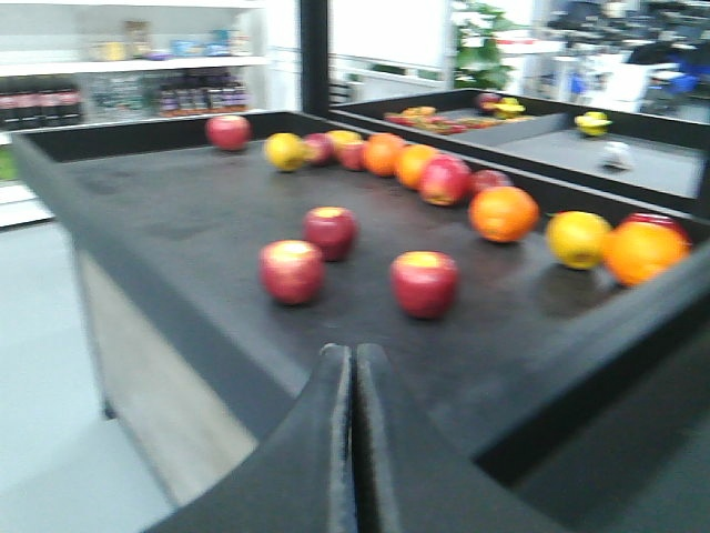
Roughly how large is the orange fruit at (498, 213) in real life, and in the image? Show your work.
Real size ≈ 10.9 cm
Endpoints: (468, 213), (538, 213)
Size in the image = 538 − 468 = 70 px
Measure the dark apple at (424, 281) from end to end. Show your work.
Real size ≈ 8.1 cm
Endpoints: (424, 251), (424, 318)
Size in the image = 318 − 251 = 67 px
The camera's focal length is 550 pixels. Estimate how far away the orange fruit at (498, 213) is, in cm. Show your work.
Distance from the camera = focal length × real size / size in the image = 550 × 10.9 / 70 = 85.6 cm
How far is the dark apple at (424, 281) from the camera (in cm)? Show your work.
Distance from the camera = focal length × real size / size in the image = 550 × 8.1 / 67 = 66.5 cm
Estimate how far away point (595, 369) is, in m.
0.469
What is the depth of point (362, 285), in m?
0.743
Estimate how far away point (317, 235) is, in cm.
77.8
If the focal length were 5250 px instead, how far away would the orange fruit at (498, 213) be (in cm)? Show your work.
Distance from the camera = focal length × real size / size in the image = 5250 × 10.9 / 70 = 817.5 cm
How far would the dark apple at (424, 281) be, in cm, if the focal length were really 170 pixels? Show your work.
Distance from the camera = focal length × real size / size in the image = 170 × 8.1 / 67 = 20.6 cm
